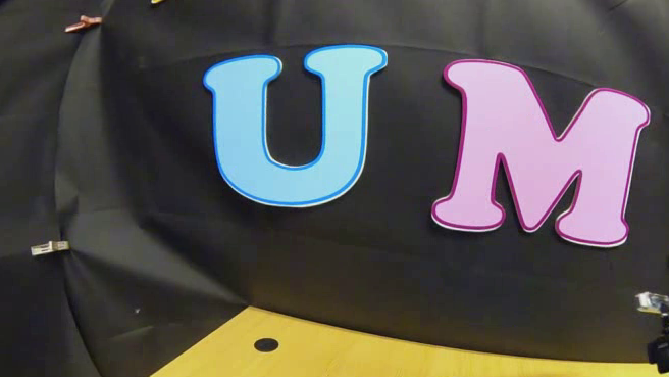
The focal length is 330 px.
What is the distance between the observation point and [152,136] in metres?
0.629

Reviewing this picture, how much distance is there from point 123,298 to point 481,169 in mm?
851

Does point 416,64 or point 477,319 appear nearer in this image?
point 416,64

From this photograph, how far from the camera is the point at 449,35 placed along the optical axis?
0.428 meters

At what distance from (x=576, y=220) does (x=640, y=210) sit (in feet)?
0.440

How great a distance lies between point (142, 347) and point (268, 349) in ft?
1.324

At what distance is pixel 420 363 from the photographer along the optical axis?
21.22 inches

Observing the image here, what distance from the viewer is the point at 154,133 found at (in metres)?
0.626

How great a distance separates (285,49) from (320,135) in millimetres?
187

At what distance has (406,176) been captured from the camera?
49.1 cm

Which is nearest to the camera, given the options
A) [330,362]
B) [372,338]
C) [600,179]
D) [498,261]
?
[600,179]

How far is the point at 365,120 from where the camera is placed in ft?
1.592

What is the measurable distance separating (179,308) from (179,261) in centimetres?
14.9

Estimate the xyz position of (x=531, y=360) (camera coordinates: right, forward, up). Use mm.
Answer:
(422, 507, -393)

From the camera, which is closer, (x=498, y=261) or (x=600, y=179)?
(x=600, y=179)

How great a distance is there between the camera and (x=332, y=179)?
1.714ft

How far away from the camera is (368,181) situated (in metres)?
0.512

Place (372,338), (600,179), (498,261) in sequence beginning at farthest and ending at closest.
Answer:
1. (372,338)
2. (498,261)
3. (600,179)

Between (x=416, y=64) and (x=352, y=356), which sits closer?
(x=416, y=64)

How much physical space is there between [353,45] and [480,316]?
583mm

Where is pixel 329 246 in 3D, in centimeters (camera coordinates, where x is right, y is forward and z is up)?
(-0.9, 57.8, -11.8)

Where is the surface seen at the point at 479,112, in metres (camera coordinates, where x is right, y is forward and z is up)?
(0.203, 0.433, 0.135)

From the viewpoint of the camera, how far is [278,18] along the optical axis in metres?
0.505
